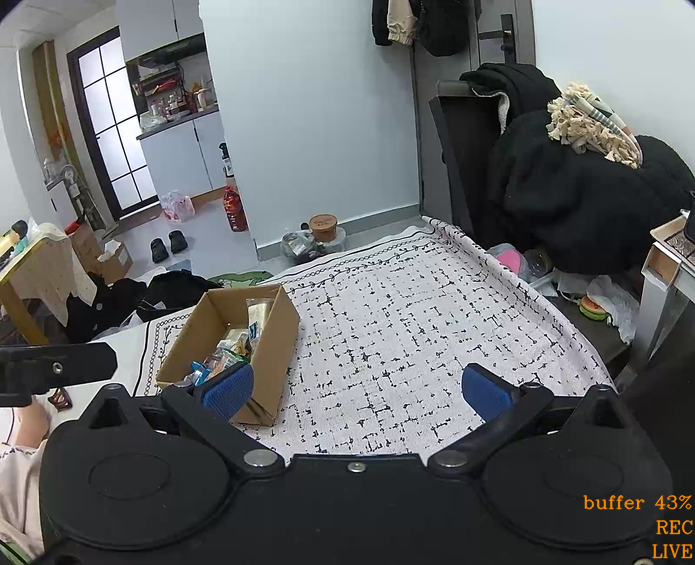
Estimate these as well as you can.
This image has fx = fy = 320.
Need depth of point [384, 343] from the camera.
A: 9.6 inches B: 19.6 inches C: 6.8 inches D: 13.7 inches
B
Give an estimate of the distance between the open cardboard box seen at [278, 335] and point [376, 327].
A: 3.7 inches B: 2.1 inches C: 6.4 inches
C
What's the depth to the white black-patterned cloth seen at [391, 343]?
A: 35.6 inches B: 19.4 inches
B
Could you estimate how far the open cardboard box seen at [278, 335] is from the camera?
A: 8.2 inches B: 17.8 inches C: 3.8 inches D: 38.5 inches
B
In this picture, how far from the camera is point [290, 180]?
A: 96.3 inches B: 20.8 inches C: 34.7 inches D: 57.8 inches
D
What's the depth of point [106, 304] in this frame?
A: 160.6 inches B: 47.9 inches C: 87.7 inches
B
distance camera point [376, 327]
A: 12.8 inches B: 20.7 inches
B
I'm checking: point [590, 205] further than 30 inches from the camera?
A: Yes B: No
B
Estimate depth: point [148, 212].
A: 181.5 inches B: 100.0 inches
B
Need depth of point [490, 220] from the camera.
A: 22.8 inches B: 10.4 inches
A
